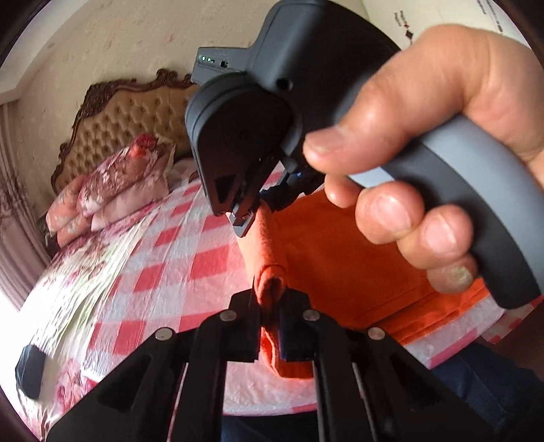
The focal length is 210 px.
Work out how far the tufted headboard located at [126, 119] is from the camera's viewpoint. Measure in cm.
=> 123.9 centimeters
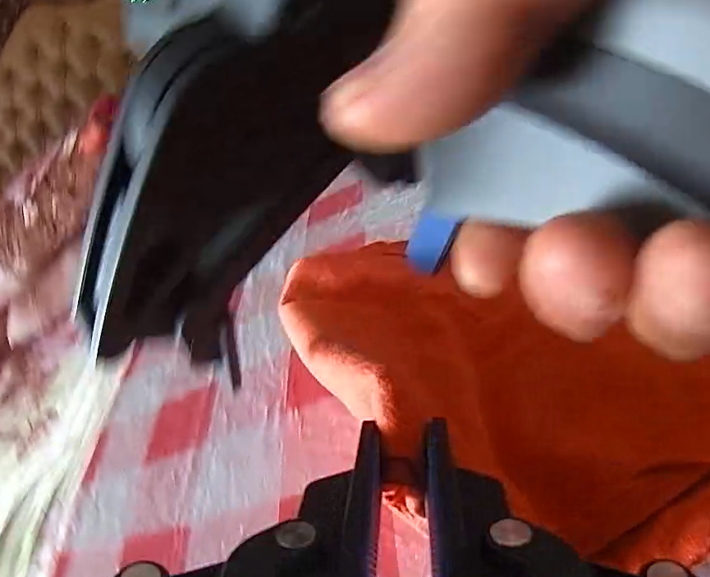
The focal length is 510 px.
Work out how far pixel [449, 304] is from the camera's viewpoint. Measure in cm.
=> 23.5 centimeters
